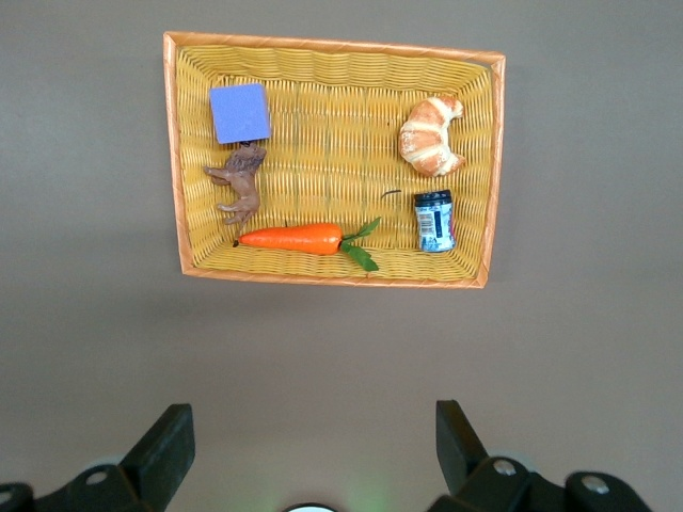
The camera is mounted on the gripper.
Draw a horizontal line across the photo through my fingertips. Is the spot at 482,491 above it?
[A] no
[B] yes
A
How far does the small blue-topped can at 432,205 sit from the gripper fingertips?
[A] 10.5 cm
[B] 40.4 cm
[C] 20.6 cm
B
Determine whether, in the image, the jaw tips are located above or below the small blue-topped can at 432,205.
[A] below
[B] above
A
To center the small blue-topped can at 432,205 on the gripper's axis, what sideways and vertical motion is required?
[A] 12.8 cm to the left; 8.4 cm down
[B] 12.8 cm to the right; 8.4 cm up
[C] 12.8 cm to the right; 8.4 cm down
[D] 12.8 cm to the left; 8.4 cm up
B
